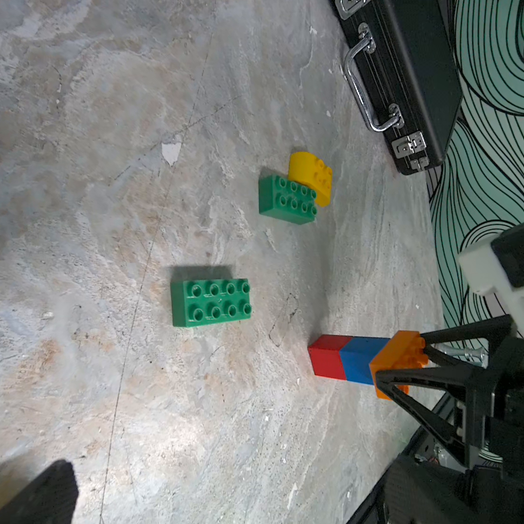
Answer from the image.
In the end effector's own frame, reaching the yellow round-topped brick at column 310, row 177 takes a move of 8 cm to the right, 4 cm up and 29 cm forward.
